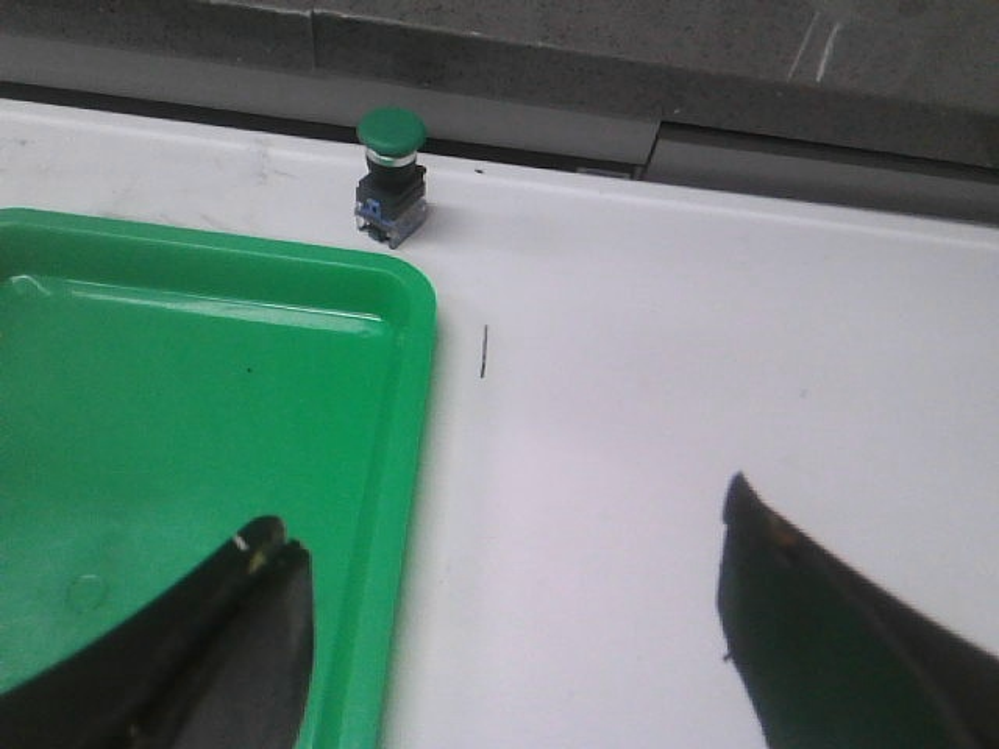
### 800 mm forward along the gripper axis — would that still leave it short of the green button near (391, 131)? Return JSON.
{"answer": false}

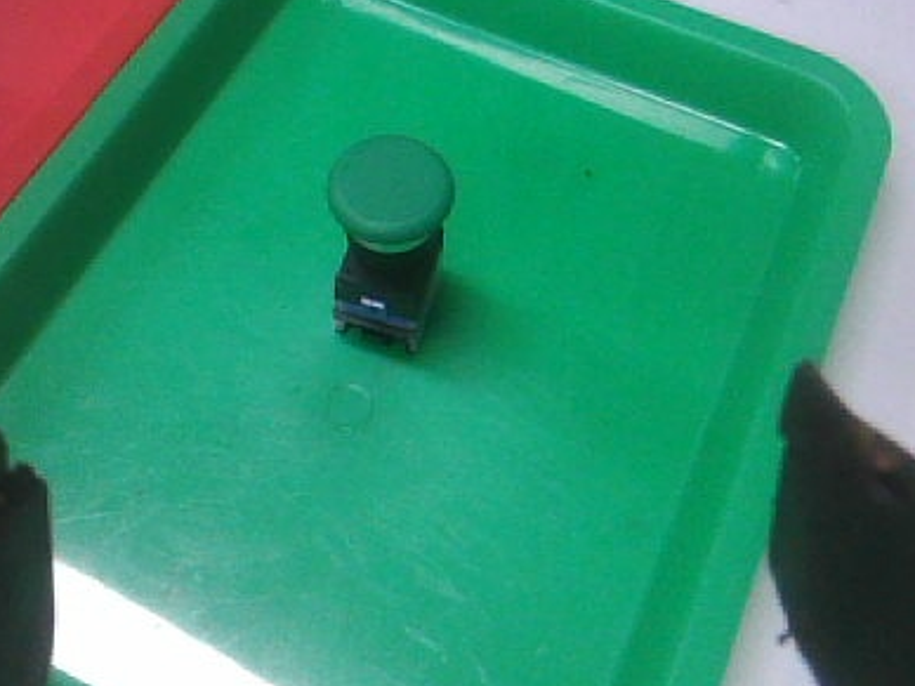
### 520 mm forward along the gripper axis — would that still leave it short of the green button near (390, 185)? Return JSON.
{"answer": false}

